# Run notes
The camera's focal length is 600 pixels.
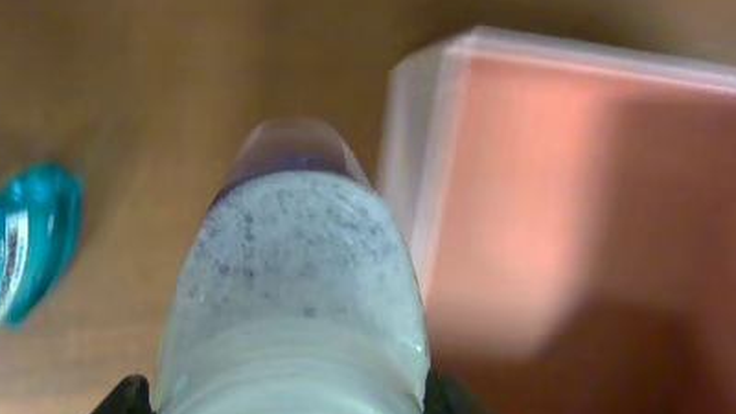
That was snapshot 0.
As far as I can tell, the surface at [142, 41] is 29.6cm from the camera.
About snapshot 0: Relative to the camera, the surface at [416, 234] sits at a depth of 26.5cm.
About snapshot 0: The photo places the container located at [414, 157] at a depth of 28.1cm.
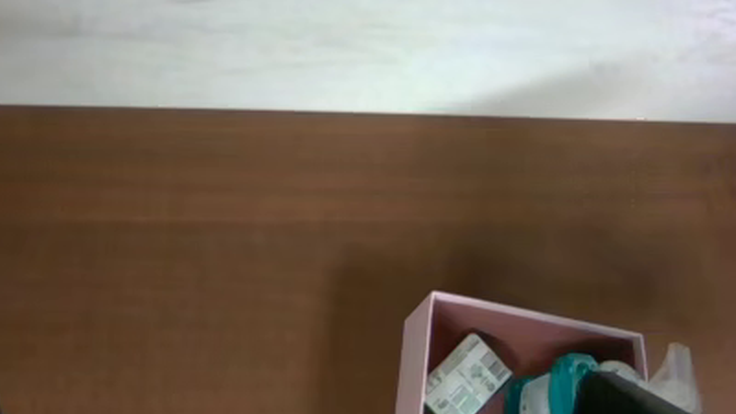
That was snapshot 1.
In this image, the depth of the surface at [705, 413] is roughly 63.9cm.
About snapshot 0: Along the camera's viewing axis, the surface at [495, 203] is 34.0cm out.
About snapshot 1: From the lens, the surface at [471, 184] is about 71.5cm away.
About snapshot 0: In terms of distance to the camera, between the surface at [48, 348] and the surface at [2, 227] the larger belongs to the surface at [48, 348].
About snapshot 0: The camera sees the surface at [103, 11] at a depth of 29.0cm.
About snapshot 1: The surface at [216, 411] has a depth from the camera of 54.2cm.
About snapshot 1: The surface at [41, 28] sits 55.1cm from the camera.
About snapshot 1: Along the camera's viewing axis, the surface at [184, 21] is 56.7cm out.
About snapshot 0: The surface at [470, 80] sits 32.8cm from the camera.
